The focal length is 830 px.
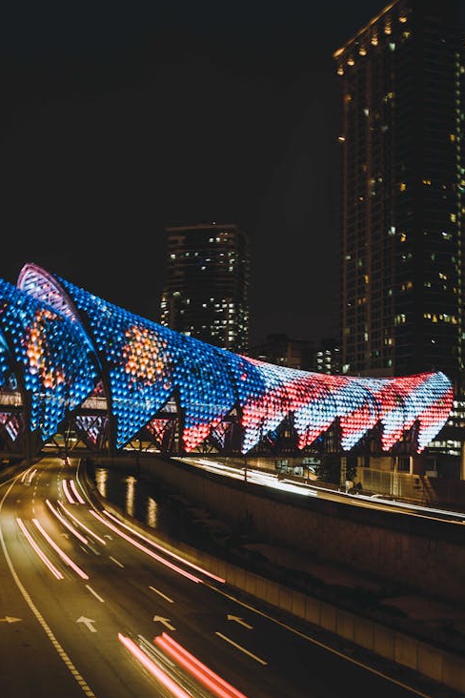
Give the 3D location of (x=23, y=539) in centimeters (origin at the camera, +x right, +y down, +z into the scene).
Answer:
(-1248, 1135, 4880)

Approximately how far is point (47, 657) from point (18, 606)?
24.4 feet

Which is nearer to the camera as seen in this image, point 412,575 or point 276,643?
point 276,643

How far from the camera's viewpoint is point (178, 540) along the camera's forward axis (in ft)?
165

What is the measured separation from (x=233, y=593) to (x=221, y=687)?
45.4ft

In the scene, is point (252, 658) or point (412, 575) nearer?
point (252, 658)

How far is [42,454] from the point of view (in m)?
65.1

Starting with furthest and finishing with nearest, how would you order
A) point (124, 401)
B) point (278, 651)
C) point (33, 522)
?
point (124, 401), point (33, 522), point (278, 651)

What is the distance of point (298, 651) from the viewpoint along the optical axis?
2482 centimetres

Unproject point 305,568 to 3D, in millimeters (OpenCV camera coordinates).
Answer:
(4060, 12249, 45544)

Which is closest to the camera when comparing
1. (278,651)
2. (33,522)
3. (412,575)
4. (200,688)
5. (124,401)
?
(200,688)

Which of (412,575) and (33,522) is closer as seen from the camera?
(412,575)

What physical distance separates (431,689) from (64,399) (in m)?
49.5

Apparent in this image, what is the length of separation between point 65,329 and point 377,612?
44.4m

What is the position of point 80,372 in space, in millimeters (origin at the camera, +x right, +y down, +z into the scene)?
(-12726, 1980, 69075)

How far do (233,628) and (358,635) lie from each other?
432 centimetres

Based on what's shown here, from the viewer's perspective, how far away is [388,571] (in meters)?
40.4

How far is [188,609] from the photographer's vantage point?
3019cm

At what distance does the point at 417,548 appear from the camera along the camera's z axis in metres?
38.0

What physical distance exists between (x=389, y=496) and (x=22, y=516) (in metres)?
30.2

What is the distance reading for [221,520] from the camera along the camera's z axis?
216 feet

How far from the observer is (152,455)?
71332mm

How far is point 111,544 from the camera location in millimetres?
48333
